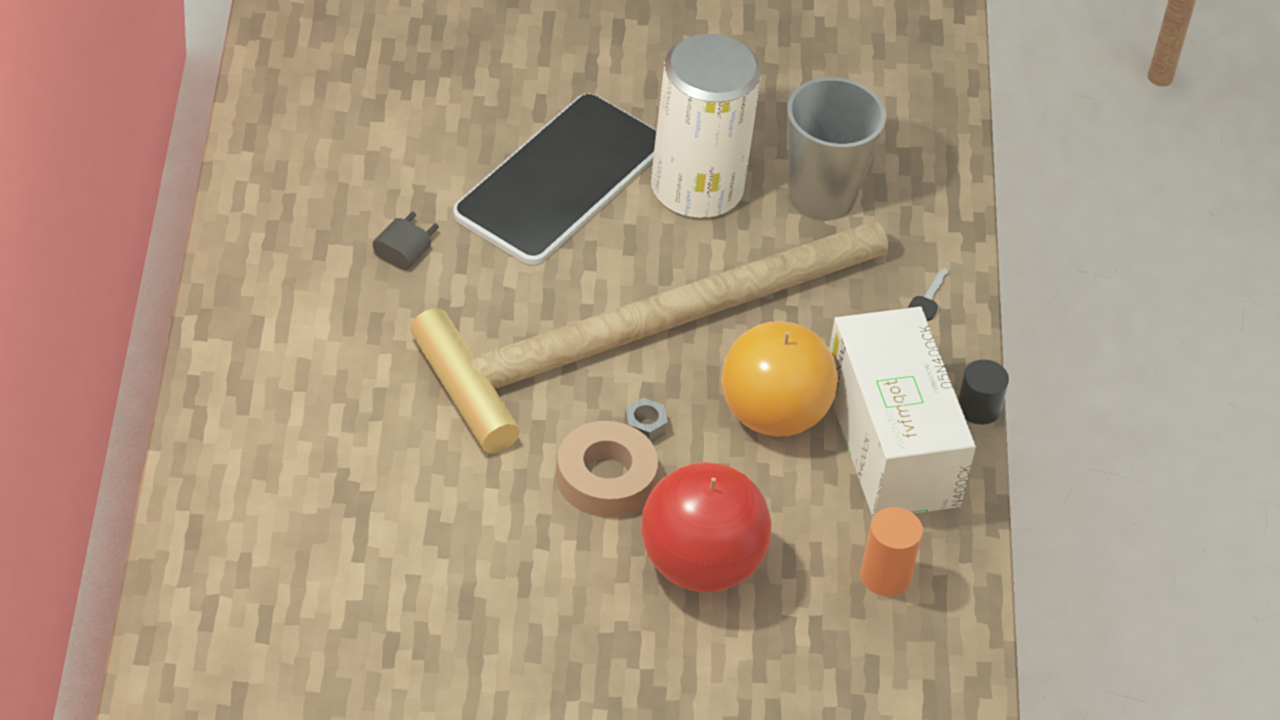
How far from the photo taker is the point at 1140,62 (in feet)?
10.827

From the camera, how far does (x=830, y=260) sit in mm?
2140

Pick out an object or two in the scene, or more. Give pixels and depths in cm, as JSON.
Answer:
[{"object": "plug", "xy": [403, 242], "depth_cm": 212.0}, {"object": "nut", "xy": [650, 413], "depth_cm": 205.5}]

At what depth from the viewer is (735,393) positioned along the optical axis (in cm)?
202.4

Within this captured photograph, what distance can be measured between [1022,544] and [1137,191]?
48.9 centimetres

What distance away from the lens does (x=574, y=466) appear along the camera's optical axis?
2004 mm

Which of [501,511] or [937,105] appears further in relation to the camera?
[937,105]

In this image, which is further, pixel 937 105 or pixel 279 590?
pixel 937 105

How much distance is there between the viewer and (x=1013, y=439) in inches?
115.79

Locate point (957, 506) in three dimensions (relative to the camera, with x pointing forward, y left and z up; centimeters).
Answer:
(202.9, -20.7, -9.6)

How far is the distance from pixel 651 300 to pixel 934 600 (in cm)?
28.8

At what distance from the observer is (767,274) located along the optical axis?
6.961 ft

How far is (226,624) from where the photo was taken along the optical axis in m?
1.924

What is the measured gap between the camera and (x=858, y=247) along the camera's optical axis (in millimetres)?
2148

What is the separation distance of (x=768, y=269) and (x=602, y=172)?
5.99 inches

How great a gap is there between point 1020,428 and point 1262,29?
65.7 centimetres

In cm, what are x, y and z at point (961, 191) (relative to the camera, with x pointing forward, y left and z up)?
(222.2, -23.0, 12.0)
